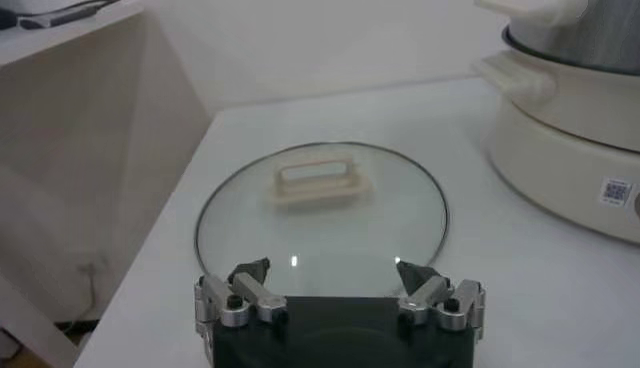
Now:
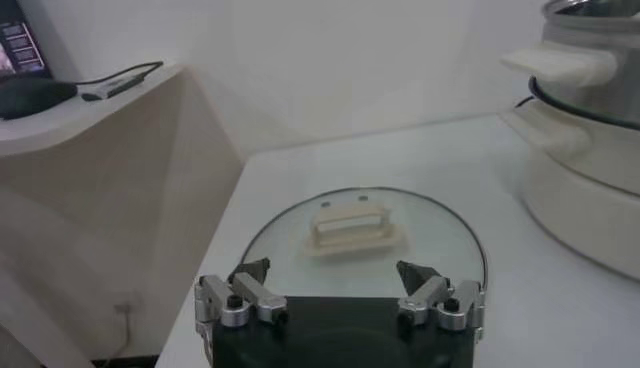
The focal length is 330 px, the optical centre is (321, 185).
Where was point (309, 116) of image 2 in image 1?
[281, 70]
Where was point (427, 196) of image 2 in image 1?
[396, 151]
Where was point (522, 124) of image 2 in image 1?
[491, 70]
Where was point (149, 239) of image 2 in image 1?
[112, 197]
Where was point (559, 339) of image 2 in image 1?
[511, 280]
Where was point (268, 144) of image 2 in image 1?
[238, 98]
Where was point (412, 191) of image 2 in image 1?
[382, 146]
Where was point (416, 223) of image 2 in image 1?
[383, 176]
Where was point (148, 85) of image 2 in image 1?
[103, 20]
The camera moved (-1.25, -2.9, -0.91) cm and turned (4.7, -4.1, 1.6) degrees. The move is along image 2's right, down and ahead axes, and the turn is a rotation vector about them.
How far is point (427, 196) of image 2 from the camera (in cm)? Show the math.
Match in image 1: (396, 151)
Lens distortion: small
Corrected for the turn = (396, 151) rotated by (-4.7, 4.1, -1.6) degrees = (420, 175)
Parallax in y = 175 - 196 = -21 px
Pixels from centre = 175 - 185 = -10 px
Depth = (focal length * move down - pixels from centre * move ahead) / parallax = (330 * (-2.9) - (-10) * (-0.91)) / (-21) = (-957 - 9.1) / (-21) = -966.1 / (-21) = 46.0 cm
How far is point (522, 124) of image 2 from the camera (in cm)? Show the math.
Match in image 1: (491, 70)
Lens distortion: small
Corrected for the turn = (491, 70) rotated by (-4.7, 4.1, -1.6) degrees = (514, 91)
Parallax in y = 91 - 124 = -33 px
Pixels from centre = 91 - 185 = -94 px
Depth = (focal length * move down - pixels from centre * move ahead) / parallax = (330 * (-2.9) - (-94) * (-0.91)) / (-33) = (-957 - 85.54) / (-33) = -1042.54 / (-33) = 31.6 cm
